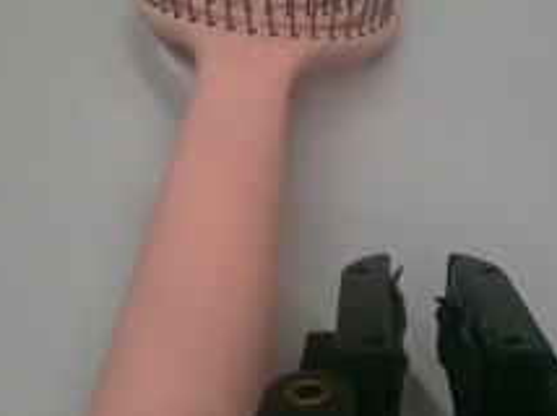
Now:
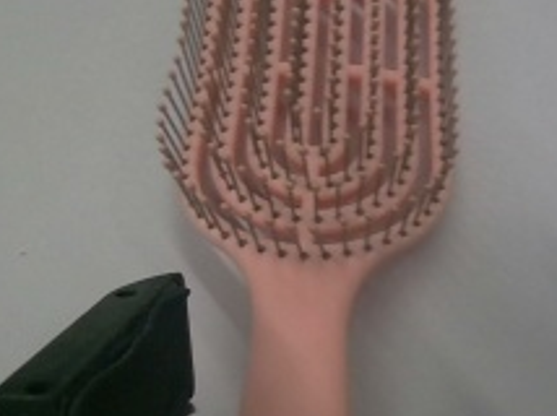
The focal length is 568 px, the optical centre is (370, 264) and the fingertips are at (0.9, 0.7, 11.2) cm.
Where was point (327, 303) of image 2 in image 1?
[271, 65]
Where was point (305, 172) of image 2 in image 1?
out of view
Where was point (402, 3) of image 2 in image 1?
out of view
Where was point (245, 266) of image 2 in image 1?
[193, 37]
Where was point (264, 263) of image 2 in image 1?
[212, 34]
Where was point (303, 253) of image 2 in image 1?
[252, 29]
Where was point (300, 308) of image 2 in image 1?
[242, 62]
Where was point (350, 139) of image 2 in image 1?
out of view
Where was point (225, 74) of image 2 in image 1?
out of view
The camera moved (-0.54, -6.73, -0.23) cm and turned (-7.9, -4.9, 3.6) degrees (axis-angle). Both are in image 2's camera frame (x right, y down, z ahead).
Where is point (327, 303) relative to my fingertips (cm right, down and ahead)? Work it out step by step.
Same point in image 1: (271, 65)
Lens distortion: small
With the camera's turn undone = (271, 65) rotated by (7.9, 4.9, -3.6) degrees = (301, -19)
Shift in y = -19 - 303 = -322 px
Pixels from centre = -19 - 264 = -283 px
Depth = (focal length * move down - pixels from centre * move ahead) / shift = (568 * (-6.73) - (-283) * (-0.23)) / (-322) = (-3822.64 - 65.09) / (-322) = -3887.73 / (-322) = 12.1 cm
Right of the camera = (x - centre x) * depth / focal length = (327 - 370) * 12.1 / 568 = -0.9 cm
Down from the camera = (y - centre y) * depth / focal length = (303 - 264) * 12.1 / 568 = 0.8 cm
From the fingertips = (right, down, depth) - fingertips = (-0.9, 0.8, 12.1) - (0.9, 0.7, 11.2) = (-1.8, 0.1, 0.9) cm
Is that point where the fingertips would close? maybe
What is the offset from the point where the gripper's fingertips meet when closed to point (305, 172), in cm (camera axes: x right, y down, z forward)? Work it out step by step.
Same point in image 1: out of view, so can't triangulate
Depth by eye ≈ 13.4 cm
Right of the camera = (x - centre x) * depth / focal length = (305 - 370) * 13.4 / 568 = -1.5 cm
Down from the camera = (y - centre y) * depth / focal length = (172 - 264) * 13.4 / 568 = -2.2 cm
From the fingertips = (right, down, depth) - fingertips = (-1.5, -2.2, 13.4) - (0.9, 0.7, 11.2) = (-2.4, -2.9, 2.2) cm
Is that point where the fingertips would close? no
